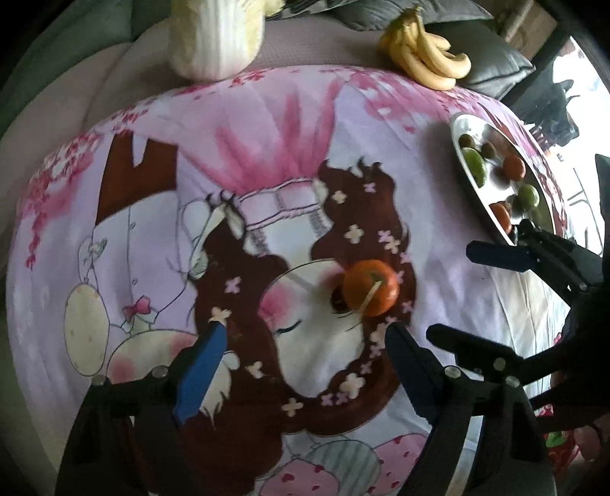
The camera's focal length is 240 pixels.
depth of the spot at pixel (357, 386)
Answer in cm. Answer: Measured from the camera, the spot at pixel (357, 386) is 14.8 centimeters away.
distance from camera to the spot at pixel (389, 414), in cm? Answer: The spot at pixel (389, 414) has a depth from the camera of 14.4 centimeters.
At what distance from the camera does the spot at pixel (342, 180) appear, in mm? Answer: Relative to the camera, the spot at pixel (342, 180) sits at a depth of 184 millimeters.
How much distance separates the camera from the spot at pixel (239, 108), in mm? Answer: The spot at pixel (239, 108) has a depth from the camera of 189 millimeters.
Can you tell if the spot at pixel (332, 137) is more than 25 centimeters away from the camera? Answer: no
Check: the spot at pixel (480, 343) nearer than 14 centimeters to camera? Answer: yes
